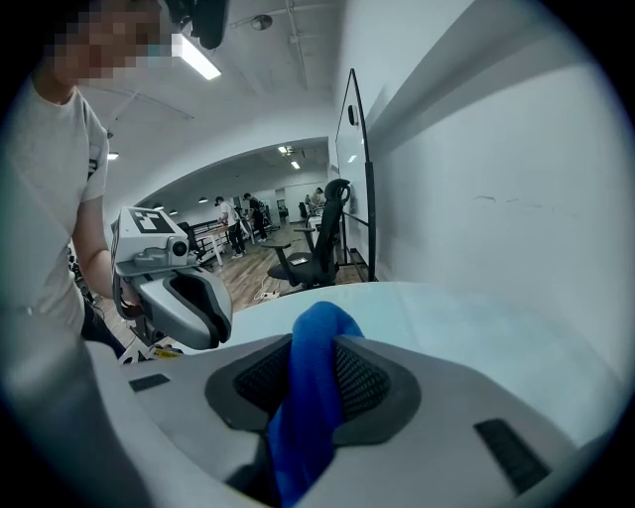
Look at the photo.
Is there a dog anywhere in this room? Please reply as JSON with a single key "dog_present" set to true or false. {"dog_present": false}
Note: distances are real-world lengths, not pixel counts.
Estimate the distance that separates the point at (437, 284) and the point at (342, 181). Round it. 88 centimetres.
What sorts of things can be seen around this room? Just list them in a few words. Grippers, blue fabric, white table, office chair, whiteboard, people
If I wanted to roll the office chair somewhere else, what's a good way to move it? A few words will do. Push it gently by the backrest
